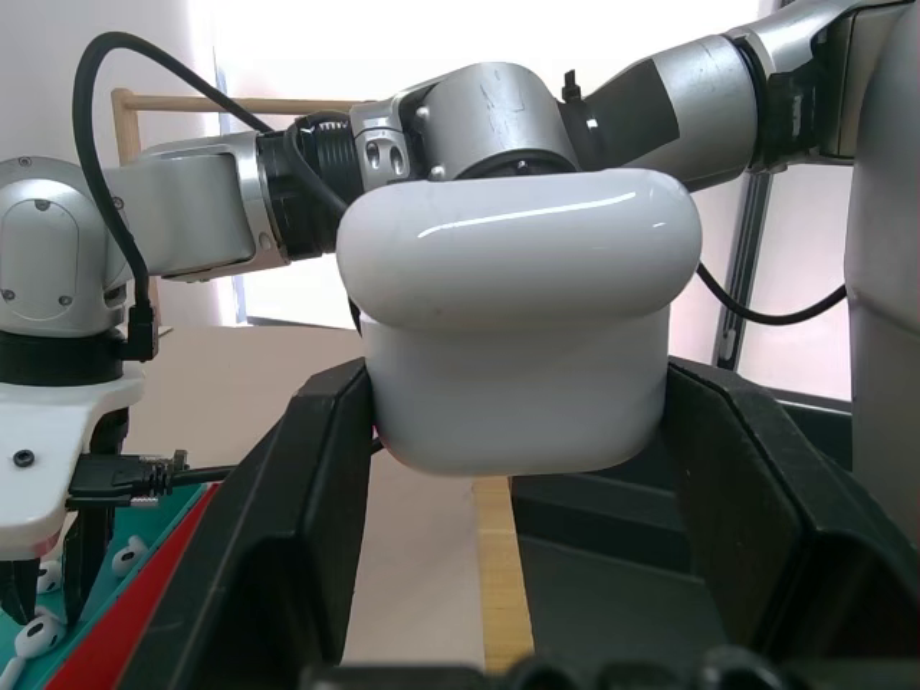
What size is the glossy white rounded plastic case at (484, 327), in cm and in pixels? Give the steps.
True span ≈ 4.8 cm
Endpoints: (363, 335), (668, 316)
Span in the image = √((668 - 363)² + (335 - 316)²) = 306 px
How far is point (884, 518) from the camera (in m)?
0.06
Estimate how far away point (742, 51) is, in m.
0.24
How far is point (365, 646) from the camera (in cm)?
25.5
